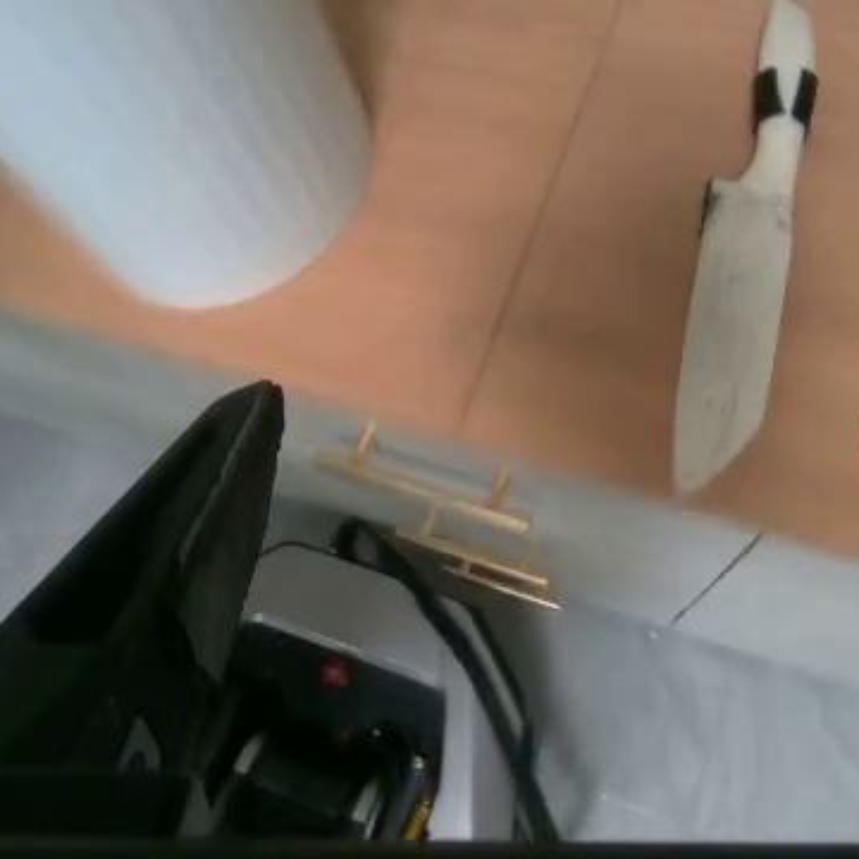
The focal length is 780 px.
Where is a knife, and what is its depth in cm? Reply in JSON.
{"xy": [750, 204], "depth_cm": 38.4}
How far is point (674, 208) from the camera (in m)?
0.40
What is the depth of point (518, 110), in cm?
42.7
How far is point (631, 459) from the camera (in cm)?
36.2
